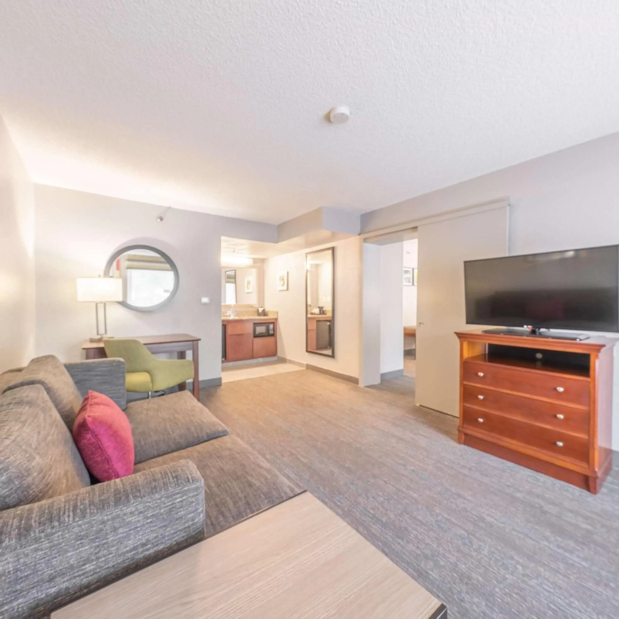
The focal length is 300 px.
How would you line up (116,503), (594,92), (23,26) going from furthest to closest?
(594,92) > (23,26) > (116,503)

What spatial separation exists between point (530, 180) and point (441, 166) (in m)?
0.75

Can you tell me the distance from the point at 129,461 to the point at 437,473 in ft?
6.35

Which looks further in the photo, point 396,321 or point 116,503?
point 396,321

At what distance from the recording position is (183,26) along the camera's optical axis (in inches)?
52.9

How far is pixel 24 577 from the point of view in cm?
63

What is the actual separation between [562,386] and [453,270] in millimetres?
1428

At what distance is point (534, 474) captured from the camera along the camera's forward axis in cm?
213

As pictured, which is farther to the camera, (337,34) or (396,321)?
(396,321)

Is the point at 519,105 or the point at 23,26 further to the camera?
the point at 519,105

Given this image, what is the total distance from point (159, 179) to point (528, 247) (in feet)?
11.5

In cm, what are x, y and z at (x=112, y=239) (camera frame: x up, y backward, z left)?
(83, -357, 231)

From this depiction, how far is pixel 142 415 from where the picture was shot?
1.99 metres

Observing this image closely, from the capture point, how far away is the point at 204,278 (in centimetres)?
421

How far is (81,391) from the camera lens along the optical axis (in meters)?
2.07

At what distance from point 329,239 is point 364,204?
831mm

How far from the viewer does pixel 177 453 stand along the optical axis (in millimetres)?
1578

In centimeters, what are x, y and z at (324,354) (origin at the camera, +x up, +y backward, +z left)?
(-72, -491, -23)

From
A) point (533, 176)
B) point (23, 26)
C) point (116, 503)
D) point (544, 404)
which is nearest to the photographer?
point (116, 503)

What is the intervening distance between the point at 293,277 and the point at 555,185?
3.87m

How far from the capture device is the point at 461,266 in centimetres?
305

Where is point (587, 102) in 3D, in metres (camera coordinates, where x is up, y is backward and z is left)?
(1.27, -1.87, -1.71)

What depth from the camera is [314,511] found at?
90cm
